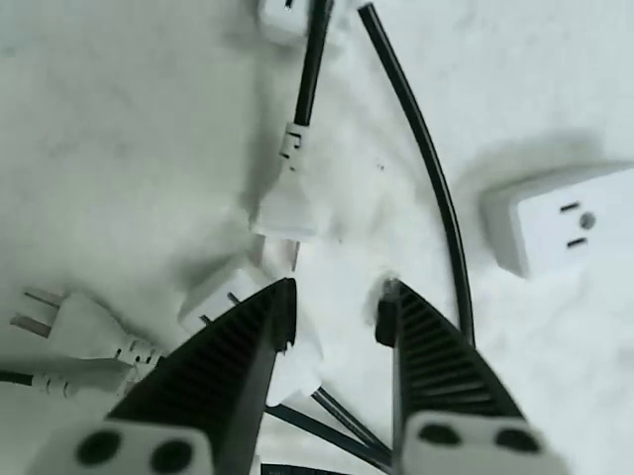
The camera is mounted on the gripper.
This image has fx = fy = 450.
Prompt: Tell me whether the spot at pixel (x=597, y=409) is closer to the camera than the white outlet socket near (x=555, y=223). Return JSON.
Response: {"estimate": false}

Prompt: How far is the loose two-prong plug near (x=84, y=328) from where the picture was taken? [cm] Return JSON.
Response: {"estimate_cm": 15.7}

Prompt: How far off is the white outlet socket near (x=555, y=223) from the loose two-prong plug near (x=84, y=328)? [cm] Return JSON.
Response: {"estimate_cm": 16.3}

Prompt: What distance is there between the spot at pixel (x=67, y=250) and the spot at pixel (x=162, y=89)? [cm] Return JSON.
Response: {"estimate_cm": 6.7}

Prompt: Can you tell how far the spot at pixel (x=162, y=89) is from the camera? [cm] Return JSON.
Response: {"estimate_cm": 15.3}

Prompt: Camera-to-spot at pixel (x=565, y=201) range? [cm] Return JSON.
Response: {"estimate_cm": 14.2}

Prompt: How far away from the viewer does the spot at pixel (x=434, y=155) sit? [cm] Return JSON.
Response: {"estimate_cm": 15.2}

